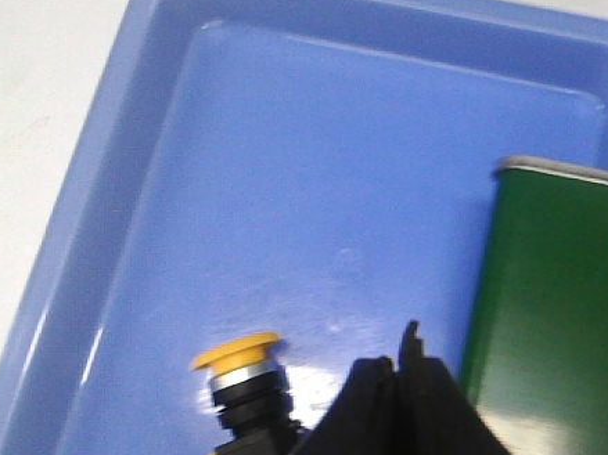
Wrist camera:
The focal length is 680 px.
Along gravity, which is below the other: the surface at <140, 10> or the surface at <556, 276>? surface at <140, 10>
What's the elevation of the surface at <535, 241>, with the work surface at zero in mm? 62
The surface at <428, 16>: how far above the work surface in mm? 28
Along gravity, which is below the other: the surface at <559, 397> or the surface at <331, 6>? surface at <331, 6>
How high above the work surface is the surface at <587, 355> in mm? 59
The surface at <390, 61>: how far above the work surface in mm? 0
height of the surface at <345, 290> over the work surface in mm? 0
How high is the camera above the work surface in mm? 312
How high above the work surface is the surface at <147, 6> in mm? 31
